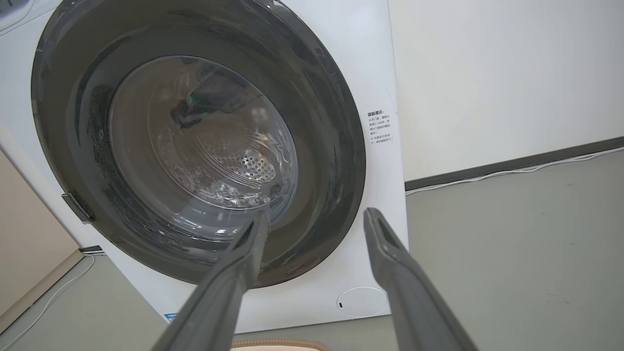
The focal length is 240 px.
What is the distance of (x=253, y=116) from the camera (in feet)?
1.232

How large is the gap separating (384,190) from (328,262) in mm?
189

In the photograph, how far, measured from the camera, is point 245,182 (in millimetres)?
434

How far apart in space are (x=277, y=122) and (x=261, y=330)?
53.3 cm

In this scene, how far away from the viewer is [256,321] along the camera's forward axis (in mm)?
577

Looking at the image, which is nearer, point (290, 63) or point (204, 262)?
point (290, 63)

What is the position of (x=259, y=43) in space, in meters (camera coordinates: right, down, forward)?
(-0.060, -0.153, 0.275)

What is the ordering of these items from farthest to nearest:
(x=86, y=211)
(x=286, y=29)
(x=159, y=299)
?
(x=159, y=299) > (x=86, y=211) > (x=286, y=29)

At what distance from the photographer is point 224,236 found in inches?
16.94

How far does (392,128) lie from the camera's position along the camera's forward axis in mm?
316

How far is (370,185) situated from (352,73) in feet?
0.520

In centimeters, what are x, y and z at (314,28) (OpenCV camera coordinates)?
(0.4, -16.9, 27.1)

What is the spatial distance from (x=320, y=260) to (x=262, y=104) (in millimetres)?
269

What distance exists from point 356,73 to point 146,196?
0.406m

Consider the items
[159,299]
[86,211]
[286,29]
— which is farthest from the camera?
[159,299]

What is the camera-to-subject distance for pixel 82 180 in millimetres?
380

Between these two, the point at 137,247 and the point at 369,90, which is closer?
the point at 369,90

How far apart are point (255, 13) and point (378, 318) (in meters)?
0.617

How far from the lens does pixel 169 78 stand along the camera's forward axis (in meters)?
0.339

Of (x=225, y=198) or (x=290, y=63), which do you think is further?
(x=225, y=198)

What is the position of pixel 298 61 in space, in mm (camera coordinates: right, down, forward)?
(-15, -132, 276)

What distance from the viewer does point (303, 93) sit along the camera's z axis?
29.5cm

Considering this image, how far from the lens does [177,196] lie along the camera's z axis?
1.432 feet
